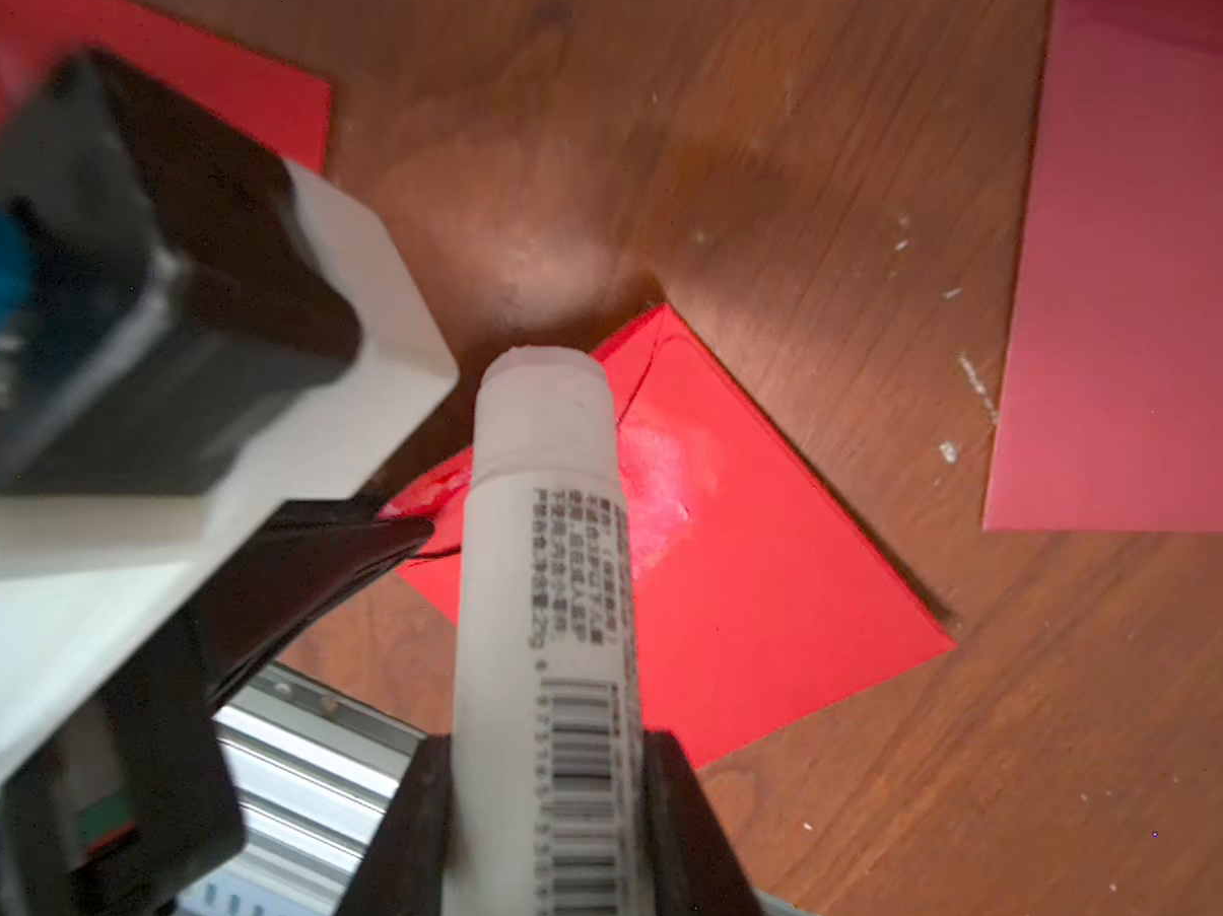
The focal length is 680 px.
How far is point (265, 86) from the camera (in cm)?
15.3
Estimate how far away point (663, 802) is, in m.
0.072
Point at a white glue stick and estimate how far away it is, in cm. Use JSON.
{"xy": [545, 884], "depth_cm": 6.8}
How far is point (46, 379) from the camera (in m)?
0.069
